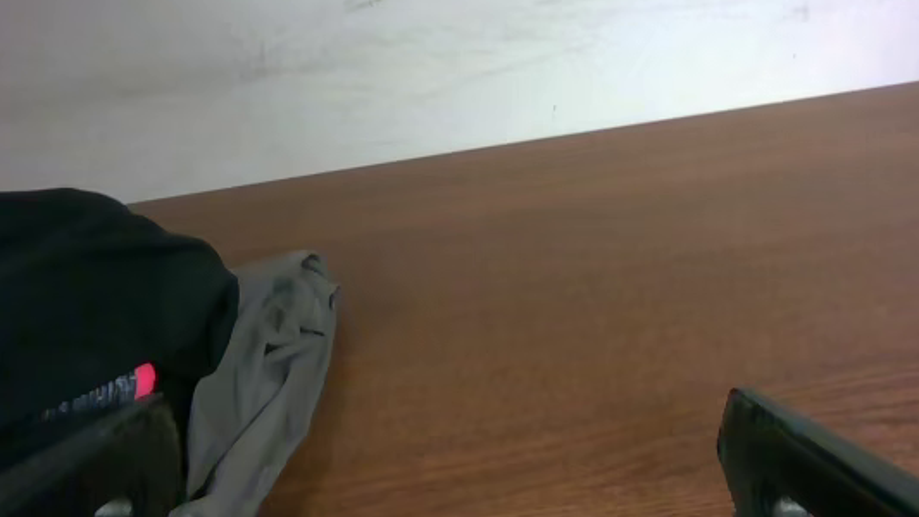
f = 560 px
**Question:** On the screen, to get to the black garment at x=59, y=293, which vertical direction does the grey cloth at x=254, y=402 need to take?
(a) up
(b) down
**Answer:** a

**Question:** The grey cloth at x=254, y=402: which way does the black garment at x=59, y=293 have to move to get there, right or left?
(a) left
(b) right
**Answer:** b

